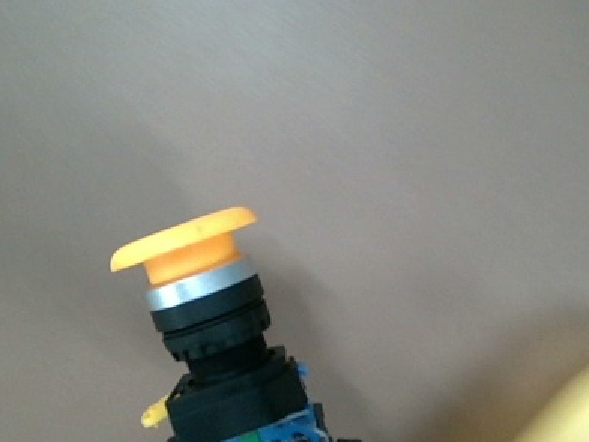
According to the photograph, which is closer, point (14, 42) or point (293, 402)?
point (293, 402)

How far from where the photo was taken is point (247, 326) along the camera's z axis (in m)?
0.140

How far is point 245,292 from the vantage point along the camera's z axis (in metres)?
0.141

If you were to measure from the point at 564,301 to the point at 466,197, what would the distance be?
0.171ft

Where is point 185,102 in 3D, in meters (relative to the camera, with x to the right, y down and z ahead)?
(-0.040, -0.043, 0.216)

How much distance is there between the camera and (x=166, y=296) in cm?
13.8

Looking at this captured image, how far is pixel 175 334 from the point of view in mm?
140

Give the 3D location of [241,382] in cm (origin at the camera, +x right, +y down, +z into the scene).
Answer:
(-1.3, 3.9, 13.7)

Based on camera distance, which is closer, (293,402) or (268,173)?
(293,402)

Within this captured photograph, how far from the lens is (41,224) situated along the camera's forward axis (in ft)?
0.727

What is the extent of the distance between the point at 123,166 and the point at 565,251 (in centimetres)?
16.5

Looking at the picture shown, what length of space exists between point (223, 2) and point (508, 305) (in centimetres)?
15.1

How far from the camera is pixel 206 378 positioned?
0.460 ft

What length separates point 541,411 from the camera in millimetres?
209

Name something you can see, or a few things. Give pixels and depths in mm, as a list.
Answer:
- button [206,304]: 137 mm

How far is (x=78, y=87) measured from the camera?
0.717 ft

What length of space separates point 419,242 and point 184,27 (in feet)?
0.379
